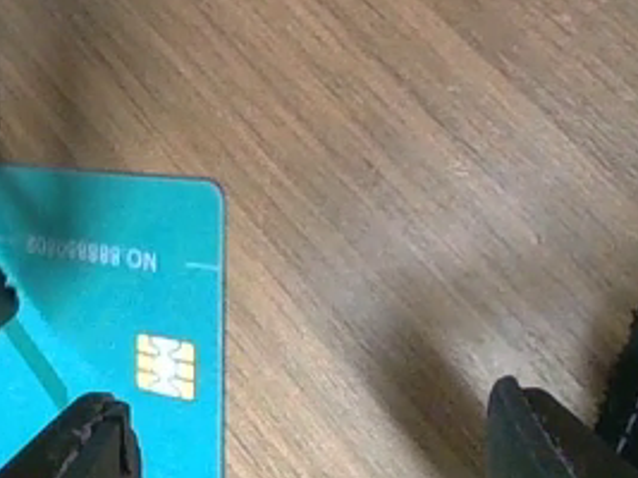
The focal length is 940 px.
closer one? the spot at pixel (34, 290) / the spot at pixel (309, 467)
a: the spot at pixel (34, 290)
b: the spot at pixel (309, 467)
=> b
Along the viewing direction, how far away is the spot at pixel (328, 302)?
a: 12.4cm
b: 23.3cm
c: 43.7cm
d: 6.6cm
=> a
The spot at pixel (135, 273) is how far from the spot at pixel (309, 467)?
a: 6.8cm
b: 3.8cm
=> b
